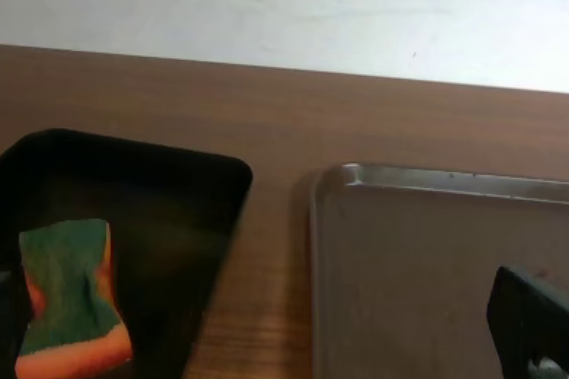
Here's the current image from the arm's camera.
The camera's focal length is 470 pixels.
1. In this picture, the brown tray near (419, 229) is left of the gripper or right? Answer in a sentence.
The side of the gripper that the brown tray near (419, 229) is on is the right.
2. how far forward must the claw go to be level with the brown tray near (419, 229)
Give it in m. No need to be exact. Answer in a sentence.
Looking down the gripper's axis, the fingertips are behind the brown tray near (419, 229) by 0.22 m.
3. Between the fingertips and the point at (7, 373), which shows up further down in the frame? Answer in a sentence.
In the frame, the point at (7, 373) appears further down.
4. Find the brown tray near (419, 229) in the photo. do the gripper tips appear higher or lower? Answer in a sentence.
The gripper tips are lower in the photo.
